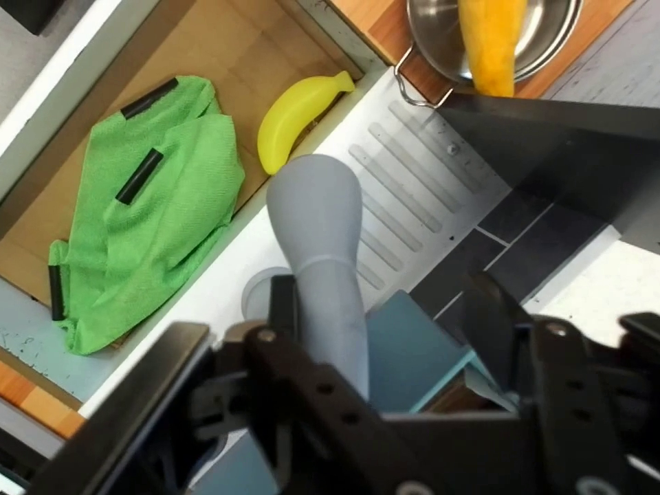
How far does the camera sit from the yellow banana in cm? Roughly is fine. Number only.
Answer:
40
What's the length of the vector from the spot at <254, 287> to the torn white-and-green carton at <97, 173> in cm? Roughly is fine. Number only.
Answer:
no torn white-and-green carton in view
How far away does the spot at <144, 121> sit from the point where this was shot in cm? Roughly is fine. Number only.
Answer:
39
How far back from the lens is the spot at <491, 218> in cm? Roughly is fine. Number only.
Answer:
35
